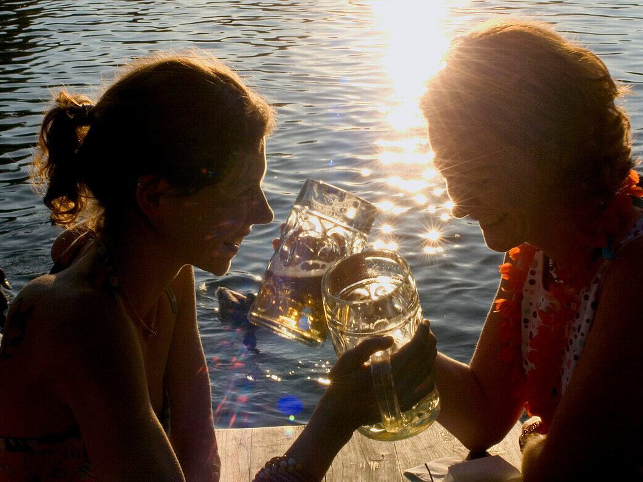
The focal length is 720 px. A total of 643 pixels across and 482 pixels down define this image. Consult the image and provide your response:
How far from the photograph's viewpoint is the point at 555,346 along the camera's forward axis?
2334 mm

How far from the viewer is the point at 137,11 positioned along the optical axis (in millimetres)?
23190

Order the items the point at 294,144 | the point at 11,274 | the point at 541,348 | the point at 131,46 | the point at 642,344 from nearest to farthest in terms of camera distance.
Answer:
the point at 642,344, the point at 541,348, the point at 11,274, the point at 294,144, the point at 131,46

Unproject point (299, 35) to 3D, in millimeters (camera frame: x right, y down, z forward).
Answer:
(-547, -5179, 18124)

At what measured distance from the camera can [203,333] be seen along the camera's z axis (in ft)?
20.1

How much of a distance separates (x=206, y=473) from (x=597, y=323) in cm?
149

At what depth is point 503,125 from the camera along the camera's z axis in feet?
6.83

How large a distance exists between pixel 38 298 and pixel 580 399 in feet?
4.93

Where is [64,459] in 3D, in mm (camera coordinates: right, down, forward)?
(-752, 639, 2100)

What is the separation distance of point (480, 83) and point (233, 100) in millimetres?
732

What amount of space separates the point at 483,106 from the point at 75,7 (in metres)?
26.0

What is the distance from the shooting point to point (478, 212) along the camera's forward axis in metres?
2.21

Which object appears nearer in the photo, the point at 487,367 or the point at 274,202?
the point at 487,367

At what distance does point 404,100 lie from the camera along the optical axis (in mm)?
12026

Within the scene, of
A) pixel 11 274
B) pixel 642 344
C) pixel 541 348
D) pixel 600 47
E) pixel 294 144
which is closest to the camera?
pixel 642 344

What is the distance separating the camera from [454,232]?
7.38 meters

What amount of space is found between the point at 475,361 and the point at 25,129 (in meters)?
10.7

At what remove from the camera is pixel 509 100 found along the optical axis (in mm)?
2064

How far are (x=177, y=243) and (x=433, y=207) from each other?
5.92 meters

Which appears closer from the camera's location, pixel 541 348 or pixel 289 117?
pixel 541 348

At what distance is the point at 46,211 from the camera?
28.4 feet

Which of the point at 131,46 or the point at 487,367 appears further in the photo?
the point at 131,46

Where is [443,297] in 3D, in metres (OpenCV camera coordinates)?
(1.05, 0.49, 6.22)
